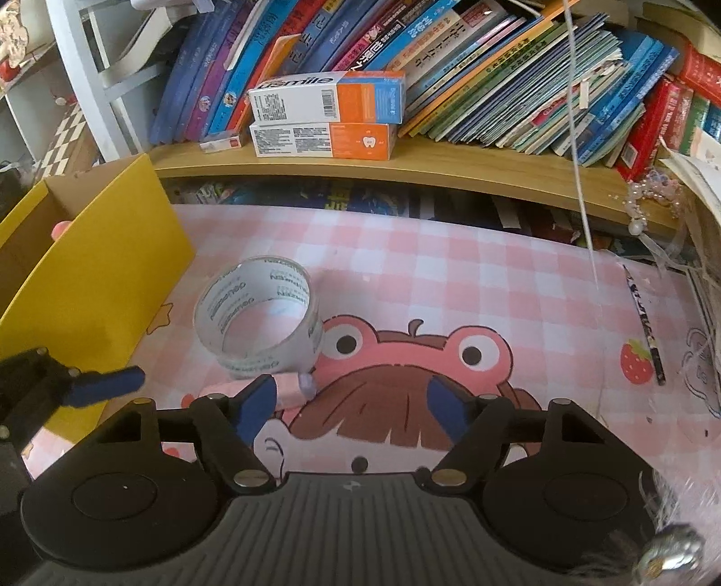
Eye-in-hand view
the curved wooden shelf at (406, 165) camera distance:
29.8 centimetres
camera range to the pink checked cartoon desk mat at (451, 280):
25.9 centimetres
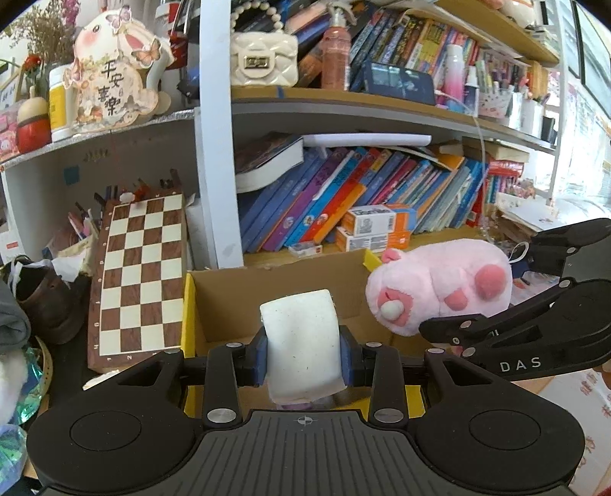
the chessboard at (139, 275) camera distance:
34.3 centimetres
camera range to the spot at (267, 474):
4.2 centimetres
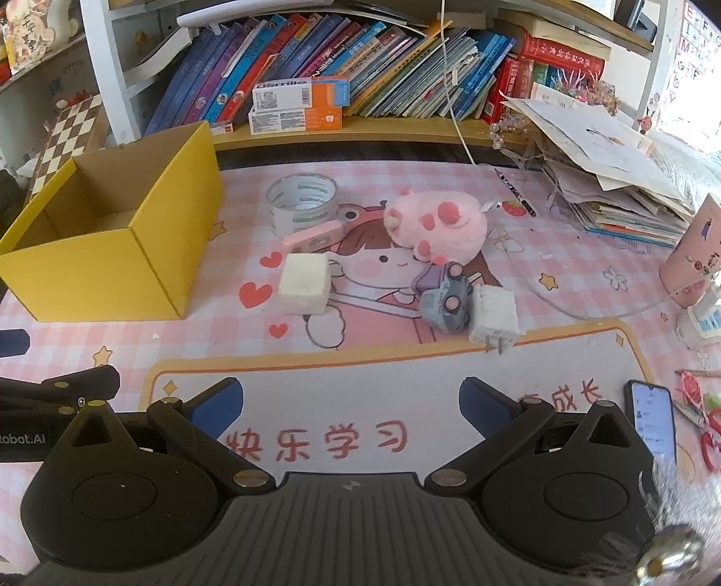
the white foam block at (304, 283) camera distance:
29.6 centimetres
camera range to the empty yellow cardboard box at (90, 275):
24.2 centimetres
